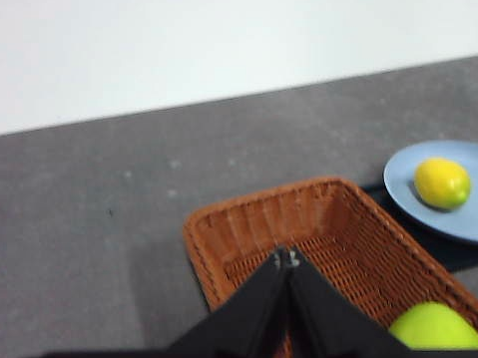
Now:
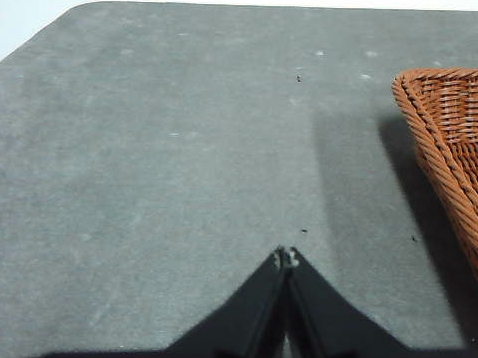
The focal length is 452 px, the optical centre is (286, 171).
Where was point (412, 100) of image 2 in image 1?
[194, 244]
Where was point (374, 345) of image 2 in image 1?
on the gripper
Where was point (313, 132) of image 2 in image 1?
[130, 273]
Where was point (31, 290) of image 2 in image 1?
out of view
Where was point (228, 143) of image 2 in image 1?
[50, 311]
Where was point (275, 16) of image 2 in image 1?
[80, 135]
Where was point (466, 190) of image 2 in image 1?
hidden
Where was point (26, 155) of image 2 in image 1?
out of view
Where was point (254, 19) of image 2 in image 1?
[59, 144]
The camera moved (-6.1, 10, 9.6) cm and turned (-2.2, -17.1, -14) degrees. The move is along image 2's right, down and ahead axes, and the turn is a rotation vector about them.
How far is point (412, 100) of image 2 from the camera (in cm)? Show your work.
In image 1: (194, 244)
Lens distortion: small
Corrected for the turn = (194, 244) rotated by (2.2, 17.1, 14) degrees = (317, 218)
Parallax in y = 218 - 100 = 118 px
Pixels from centre = 218 - 171 = 47 px
Depth = (focal length * move down - pixels from centre * move ahead) / parallax = (452 * 10 - 47 * 9.6) / 118 = (4520 - 451.2) / 118 = 4068.8 / 118 = 34.5 cm
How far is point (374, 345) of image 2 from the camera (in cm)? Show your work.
In image 1: it moves with the camera, so can't triangulate
Depth ~ 7.9 cm
